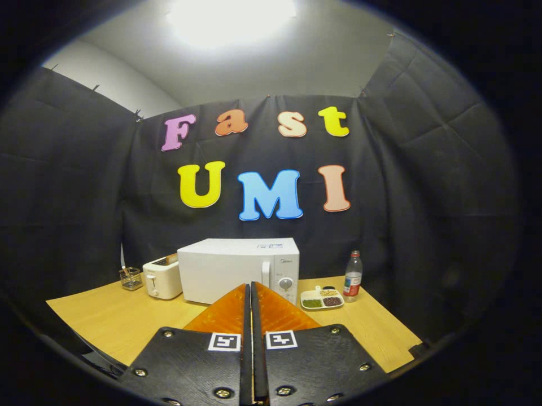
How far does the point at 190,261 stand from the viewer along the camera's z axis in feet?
1.734

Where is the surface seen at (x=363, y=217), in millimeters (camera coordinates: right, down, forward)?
(536, 91, 966)

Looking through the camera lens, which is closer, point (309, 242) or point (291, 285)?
point (291, 285)

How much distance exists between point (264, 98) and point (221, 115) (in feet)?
1.155

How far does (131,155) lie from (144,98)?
1204 mm

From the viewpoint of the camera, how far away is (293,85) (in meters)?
1.944

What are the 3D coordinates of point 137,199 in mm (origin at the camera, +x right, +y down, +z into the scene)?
(-869, -38, 987)

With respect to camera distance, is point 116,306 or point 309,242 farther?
point 309,242

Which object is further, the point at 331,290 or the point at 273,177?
the point at 273,177

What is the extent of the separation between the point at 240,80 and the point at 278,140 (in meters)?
1.654

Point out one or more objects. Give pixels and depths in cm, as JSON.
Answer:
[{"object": "vertical handle", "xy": [266, 274], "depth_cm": 49.7}, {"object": "white divided food tray", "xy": [322, 299], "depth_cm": 55.3}, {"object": "plastic bottle", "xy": [353, 276], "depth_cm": 53.4}, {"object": "white toaster", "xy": [161, 277], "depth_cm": 52.7}, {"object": "white microwave", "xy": [226, 269], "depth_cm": 51.8}, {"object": "wooden table", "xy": [118, 321], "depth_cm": 29.2}]

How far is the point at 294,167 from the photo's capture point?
3.417ft

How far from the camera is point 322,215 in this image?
3.242ft

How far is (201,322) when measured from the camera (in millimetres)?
76

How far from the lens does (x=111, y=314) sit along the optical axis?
31.5cm

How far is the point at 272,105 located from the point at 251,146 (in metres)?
0.431

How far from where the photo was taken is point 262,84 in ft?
6.401

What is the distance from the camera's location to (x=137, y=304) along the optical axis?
1.434 ft
